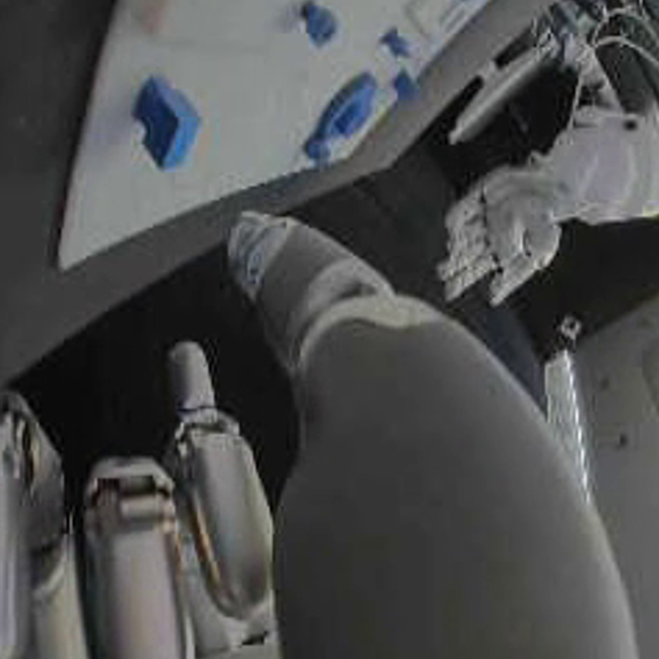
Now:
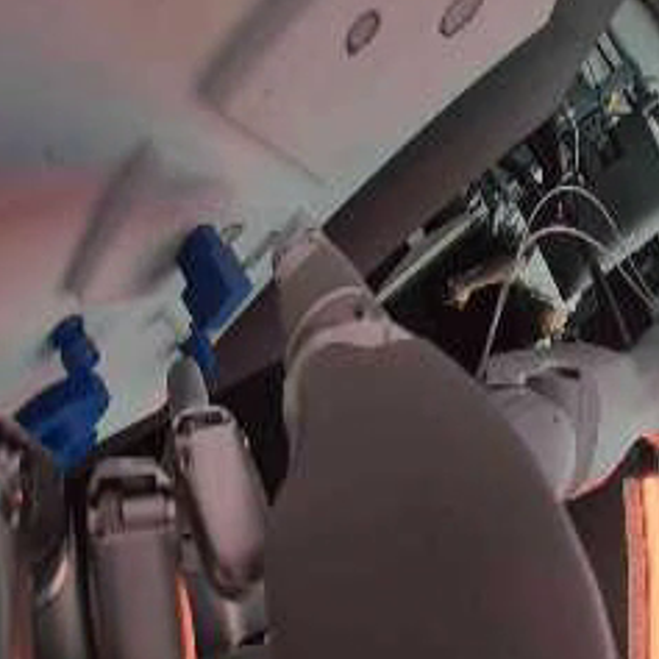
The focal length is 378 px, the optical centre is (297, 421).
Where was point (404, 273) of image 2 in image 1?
[479, 107]
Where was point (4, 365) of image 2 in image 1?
[364, 44]
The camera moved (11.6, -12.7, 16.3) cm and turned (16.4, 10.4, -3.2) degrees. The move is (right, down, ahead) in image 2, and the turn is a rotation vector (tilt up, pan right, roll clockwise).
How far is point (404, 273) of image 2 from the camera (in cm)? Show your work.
Same point in image 1: (479, 107)
Lens distortion: too large to triangulate
Depth by eye ≈ 154.8 cm
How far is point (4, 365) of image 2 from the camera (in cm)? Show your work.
Same point in image 1: (364, 44)
Lens distortion: too large to triangulate
Depth by eye ≈ 10.8 cm
